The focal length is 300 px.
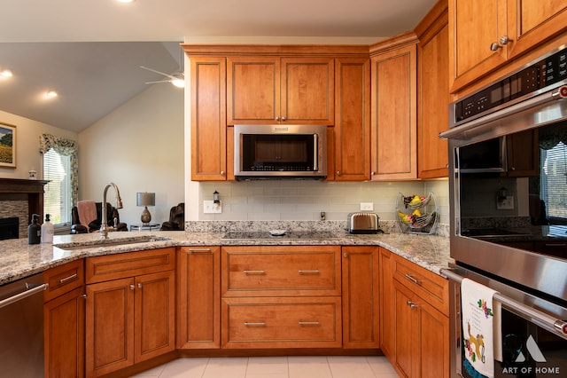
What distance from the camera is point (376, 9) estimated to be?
2447 mm

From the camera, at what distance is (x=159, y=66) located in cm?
643

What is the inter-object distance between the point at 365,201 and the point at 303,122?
965mm

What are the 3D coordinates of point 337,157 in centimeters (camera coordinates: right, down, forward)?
(47, -27, 265)

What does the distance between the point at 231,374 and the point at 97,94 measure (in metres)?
6.35

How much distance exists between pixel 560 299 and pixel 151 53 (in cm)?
661

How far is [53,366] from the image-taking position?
164 cm

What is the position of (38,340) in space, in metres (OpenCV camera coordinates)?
(-1.22, 0.75, 1.52)

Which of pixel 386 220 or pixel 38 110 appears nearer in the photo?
pixel 386 220

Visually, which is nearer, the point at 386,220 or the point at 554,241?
the point at 554,241

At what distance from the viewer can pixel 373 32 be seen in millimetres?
2832

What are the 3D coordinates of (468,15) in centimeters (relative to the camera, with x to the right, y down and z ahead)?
(81, -76, 133)

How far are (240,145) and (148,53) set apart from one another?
4.49m

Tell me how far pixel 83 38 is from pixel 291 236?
270 centimetres

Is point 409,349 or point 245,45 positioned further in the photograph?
point 245,45

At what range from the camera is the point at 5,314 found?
4.41ft

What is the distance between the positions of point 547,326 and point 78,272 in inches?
87.7

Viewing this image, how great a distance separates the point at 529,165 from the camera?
958 millimetres

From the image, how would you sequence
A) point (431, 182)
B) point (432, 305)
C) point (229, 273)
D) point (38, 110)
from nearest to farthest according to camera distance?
1. point (432, 305)
2. point (229, 273)
3. point (431, 182)
4. point (38, 110)

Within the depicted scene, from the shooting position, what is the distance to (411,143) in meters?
2.45

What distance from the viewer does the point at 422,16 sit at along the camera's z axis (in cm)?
259

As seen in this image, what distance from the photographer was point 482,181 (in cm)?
119

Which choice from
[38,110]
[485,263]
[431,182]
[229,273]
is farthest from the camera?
[38,110]
